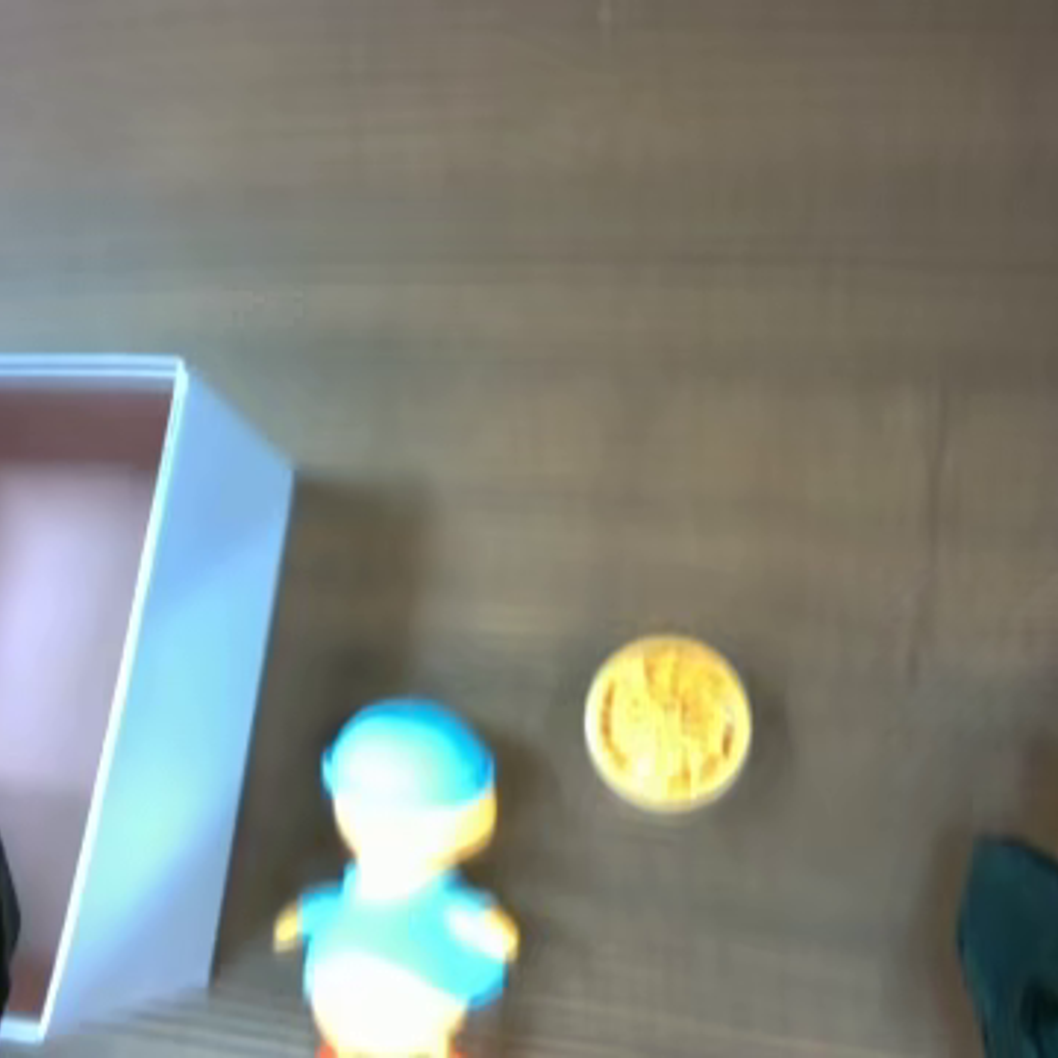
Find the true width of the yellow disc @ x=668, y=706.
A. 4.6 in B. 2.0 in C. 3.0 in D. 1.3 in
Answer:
B
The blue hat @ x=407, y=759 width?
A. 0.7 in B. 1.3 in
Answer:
B
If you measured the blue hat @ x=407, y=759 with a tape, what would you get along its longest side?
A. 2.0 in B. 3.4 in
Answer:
A
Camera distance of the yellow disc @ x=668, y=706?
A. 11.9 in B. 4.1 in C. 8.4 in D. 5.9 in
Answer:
A
